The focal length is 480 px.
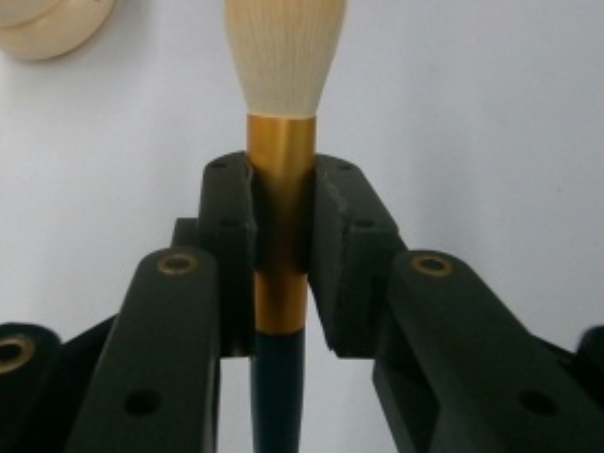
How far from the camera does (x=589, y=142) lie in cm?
22.8

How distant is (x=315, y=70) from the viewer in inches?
3.65

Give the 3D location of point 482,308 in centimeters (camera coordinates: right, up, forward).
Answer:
(2.6, -1.2, 7.1)

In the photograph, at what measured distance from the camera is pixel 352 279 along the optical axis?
0.09m

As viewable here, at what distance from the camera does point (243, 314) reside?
8.3cm

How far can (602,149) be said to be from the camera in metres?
0.23

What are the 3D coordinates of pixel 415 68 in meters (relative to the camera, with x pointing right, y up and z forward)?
(0.058, 0.082, 0.254)

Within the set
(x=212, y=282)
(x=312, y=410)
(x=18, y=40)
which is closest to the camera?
(x=212, y=282)

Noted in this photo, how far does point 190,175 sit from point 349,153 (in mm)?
87

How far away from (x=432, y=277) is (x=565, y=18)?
0.23 metres

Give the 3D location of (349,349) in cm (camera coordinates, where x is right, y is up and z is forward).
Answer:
(0.9, -2.3, 9.1)

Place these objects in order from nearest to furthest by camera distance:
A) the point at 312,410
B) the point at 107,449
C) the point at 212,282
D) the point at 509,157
the point at 107,449 < the point at 212,282 < the point at 312,410 < the point at 509,157

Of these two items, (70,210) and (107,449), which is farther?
(70,210)

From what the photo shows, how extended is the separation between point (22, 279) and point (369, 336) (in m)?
0.24

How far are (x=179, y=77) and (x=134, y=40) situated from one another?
4.7 centimetres

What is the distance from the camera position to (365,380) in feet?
0.70

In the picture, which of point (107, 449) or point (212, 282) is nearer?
point (107, 449)

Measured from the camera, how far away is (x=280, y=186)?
10.1 cm

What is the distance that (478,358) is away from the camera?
61mm

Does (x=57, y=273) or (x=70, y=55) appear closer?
(x=57, y=273)

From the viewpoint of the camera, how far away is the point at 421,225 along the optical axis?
9.01 inches

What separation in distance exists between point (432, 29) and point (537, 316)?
0.15 m

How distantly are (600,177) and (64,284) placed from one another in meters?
0.27
